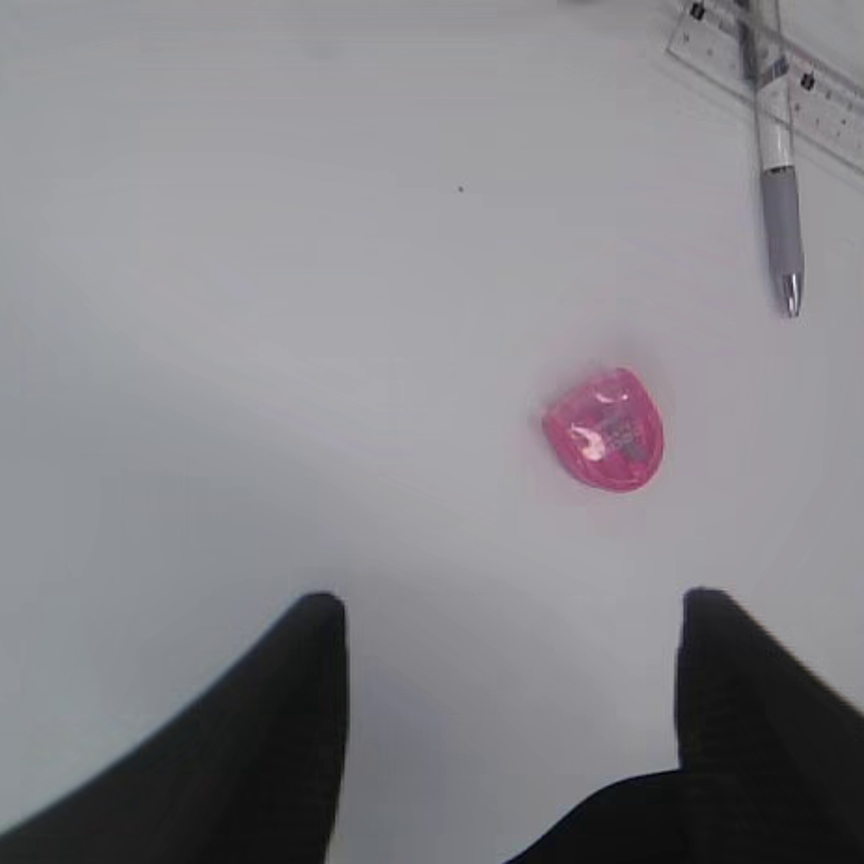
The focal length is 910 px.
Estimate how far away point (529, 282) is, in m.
0.326
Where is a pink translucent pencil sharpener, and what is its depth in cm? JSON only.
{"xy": [602, 429], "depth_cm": 31.9}
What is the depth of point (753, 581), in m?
0.355
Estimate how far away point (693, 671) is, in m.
0.111
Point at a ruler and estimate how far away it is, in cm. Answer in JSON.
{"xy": [838, 116], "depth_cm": 35.3}
